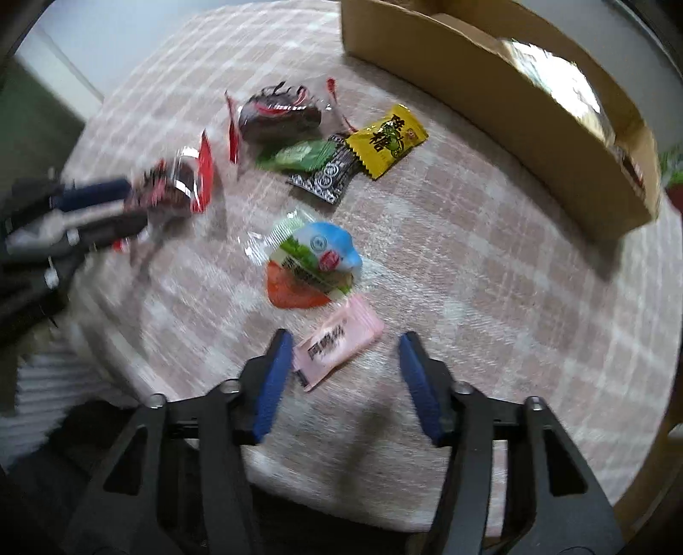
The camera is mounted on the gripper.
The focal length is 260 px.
### If this image were a map with north pointing up, which of the pink sachet at x=354, y=324 or the yellow packet at x=389, y=137 would lie further north?
the yellow packet

### If the image is revealed gradually from the bottom up, which of the pink sachet at x=354, y=324 or the yellow packet at x=389, y=137 appears last?
the yellow packet

